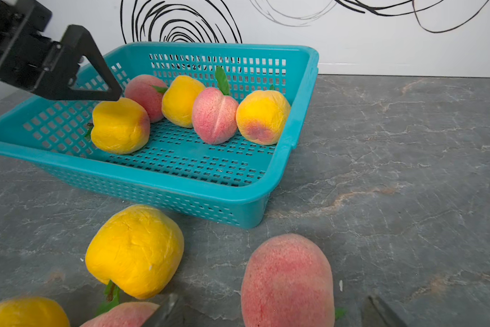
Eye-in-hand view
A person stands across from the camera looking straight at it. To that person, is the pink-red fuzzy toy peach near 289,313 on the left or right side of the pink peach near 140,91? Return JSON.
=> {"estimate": "left"}
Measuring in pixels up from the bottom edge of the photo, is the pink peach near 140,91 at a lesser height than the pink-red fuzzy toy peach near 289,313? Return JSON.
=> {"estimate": "no"}
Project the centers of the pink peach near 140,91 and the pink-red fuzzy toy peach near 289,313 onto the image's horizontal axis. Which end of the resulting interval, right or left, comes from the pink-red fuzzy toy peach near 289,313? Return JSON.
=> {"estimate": "right"}
